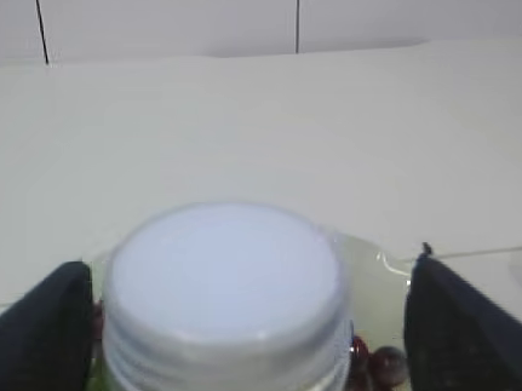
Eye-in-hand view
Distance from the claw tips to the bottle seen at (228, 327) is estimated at 3.6 centimeters.
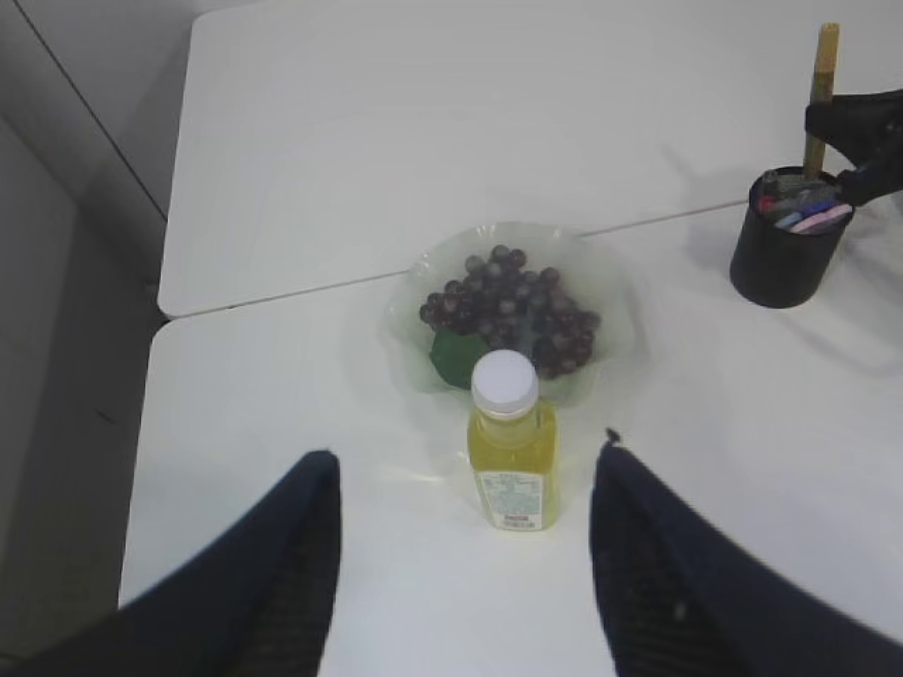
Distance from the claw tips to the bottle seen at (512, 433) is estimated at 32.3 centimeters.
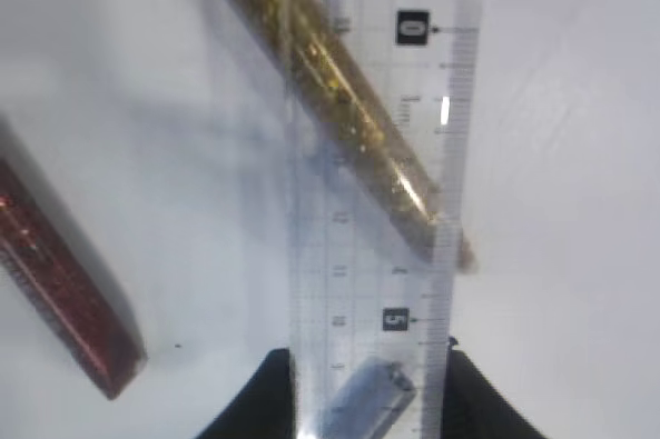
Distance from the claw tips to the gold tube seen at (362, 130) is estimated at 5.8 centimeters.
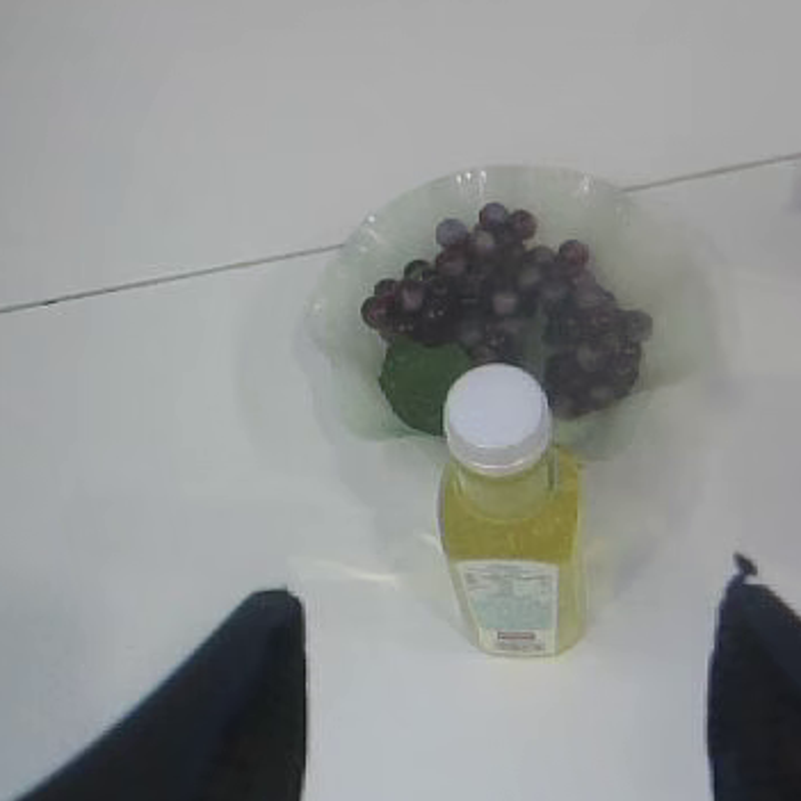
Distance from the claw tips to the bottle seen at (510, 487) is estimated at 31.4 centimeters.
